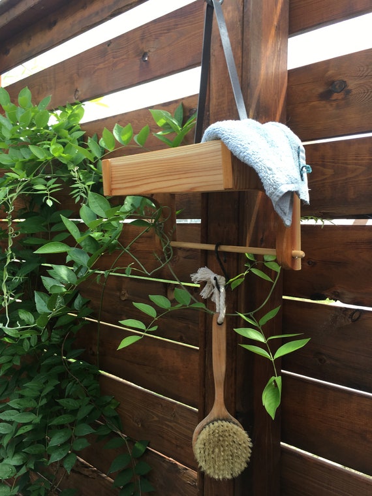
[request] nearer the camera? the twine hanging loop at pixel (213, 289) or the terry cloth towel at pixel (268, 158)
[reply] The terry cloth towel, I think.
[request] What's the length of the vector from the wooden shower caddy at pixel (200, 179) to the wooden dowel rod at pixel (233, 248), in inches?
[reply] Around 6.9 in.
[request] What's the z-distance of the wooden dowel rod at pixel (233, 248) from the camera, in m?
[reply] Roughly 1.155 m from the viewpoint.
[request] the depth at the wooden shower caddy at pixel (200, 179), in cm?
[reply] Its depth is about 104.1 cm.
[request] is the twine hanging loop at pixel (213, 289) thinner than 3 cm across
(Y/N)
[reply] N.
